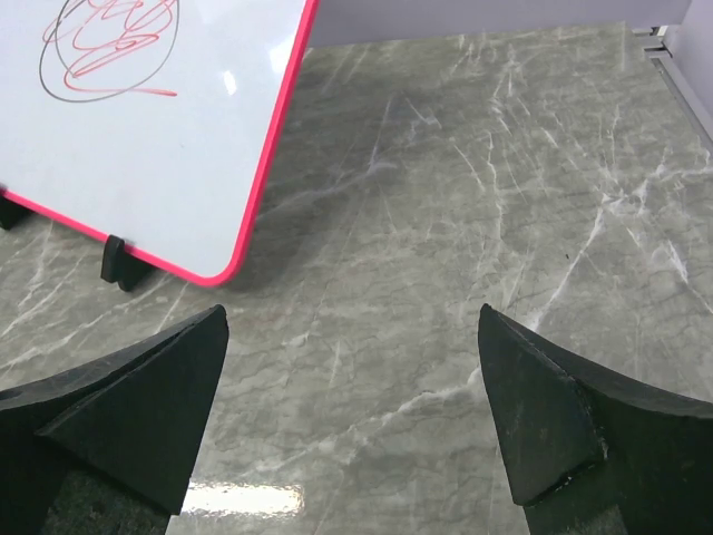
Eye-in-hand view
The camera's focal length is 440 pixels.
Where along the depth axis is the point at (569, 301), counting from the camera? 266 mm
Which of the point at (226, 240) and the point at (146, 348) is at the greater distance from the camera? The point at (226, 240)
Tell me the distance from the viewpoint to the point at (410, 39). 461 mm
distance camera the point at (86, 256) 331 mm
What is the distance between the camera and the point at (109, 95)? 302 mm
Give me the range from the camera to the point at (182, 204). 278 mm
What is the true 3D distance from the point at (146, 348) to the point at (410, 39)? 452 mm
